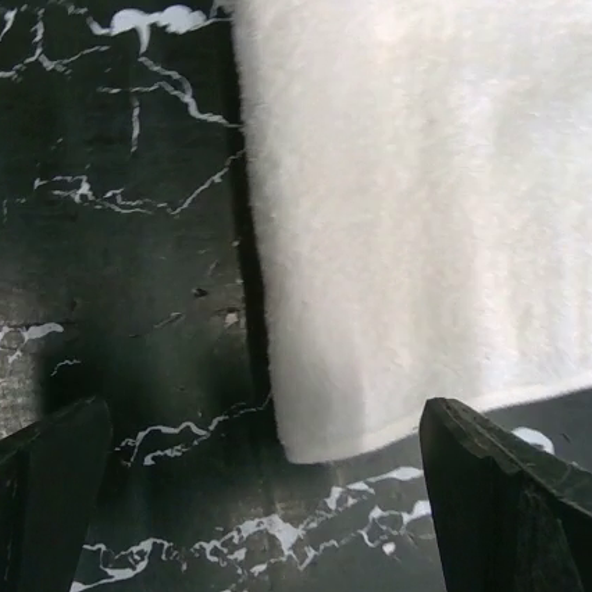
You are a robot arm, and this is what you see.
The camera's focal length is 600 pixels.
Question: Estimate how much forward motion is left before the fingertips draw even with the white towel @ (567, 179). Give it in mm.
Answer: about 95 millimetres

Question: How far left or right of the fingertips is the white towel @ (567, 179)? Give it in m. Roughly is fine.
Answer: right 0.11 metres

